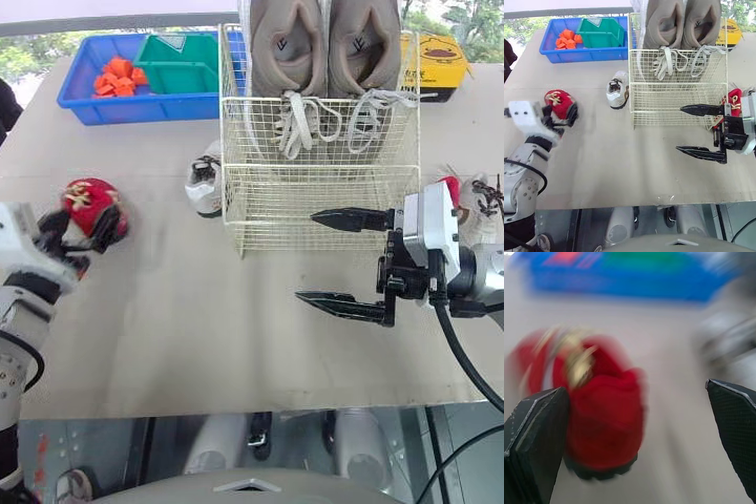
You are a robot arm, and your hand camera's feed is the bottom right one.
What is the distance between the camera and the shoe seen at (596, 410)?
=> 3.9 inches.
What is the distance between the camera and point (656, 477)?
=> 5.3 inches.
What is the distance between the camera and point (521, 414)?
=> 2.5 inches.
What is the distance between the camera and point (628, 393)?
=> 4.3 inches.
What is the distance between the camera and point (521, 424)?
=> 2.4 inches.
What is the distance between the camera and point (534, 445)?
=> 2.3 inches.
